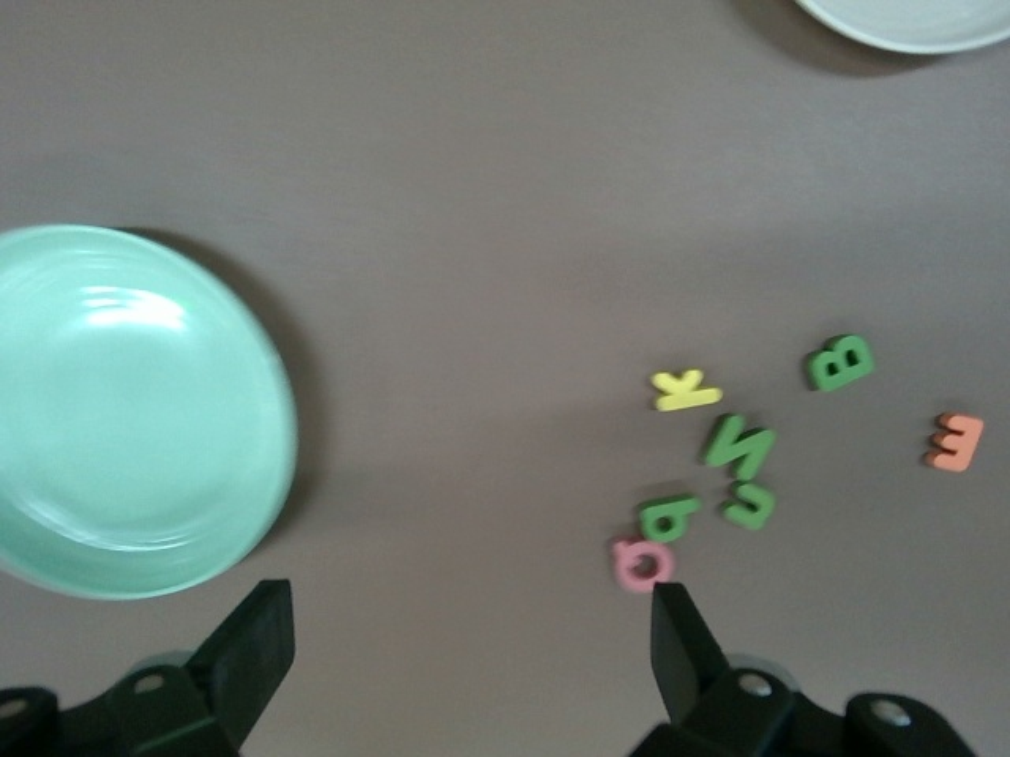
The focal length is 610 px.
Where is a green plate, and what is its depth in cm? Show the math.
Position in the image: (149, 434)
Endpoints: (148, 242), (148, 595)
Size in the image = 595 − 242 = 353 px
Physical size ≈ 19.2 cm
Depth = focal length × physical size / size in the image = 610 × 19.2 / 353 = 33.2 cm
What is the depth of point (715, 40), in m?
0.304
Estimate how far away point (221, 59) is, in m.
0.301
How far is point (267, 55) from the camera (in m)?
0.301
